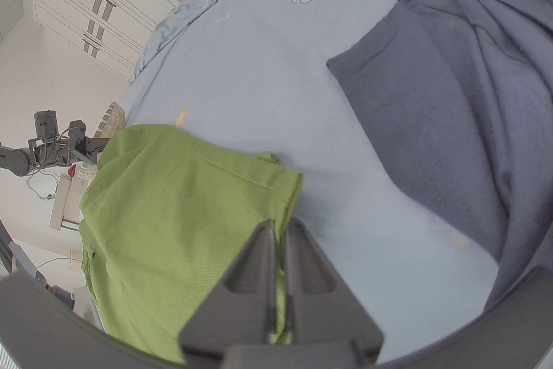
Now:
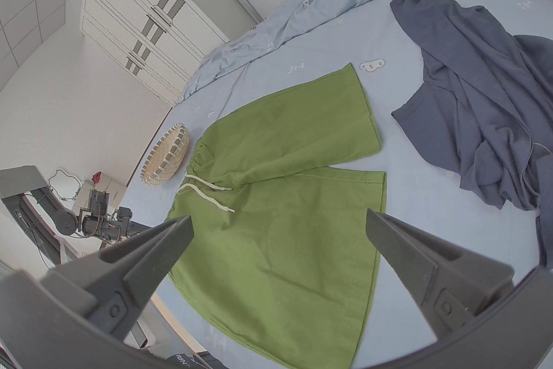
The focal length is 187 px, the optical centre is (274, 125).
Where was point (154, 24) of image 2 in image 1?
out of view
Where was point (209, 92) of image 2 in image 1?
[151, 66]
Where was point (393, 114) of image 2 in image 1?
[330, 64]
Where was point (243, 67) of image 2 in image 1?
[181, 31]
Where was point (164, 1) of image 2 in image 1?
out of view
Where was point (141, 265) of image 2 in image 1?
on the gripper
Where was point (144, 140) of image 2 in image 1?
hidden
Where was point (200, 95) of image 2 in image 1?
[146, 70]
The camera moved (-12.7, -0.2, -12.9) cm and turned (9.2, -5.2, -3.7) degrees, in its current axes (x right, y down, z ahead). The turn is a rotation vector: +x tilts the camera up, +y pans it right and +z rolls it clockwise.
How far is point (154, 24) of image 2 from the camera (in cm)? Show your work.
In image 1: out of view, so can't triangulate
Depth ~ 136.4 cm
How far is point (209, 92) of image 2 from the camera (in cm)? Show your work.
In image 1: (151, 66)
Lens distortion: too large to triangulate
Depth ~ 93.7 cm
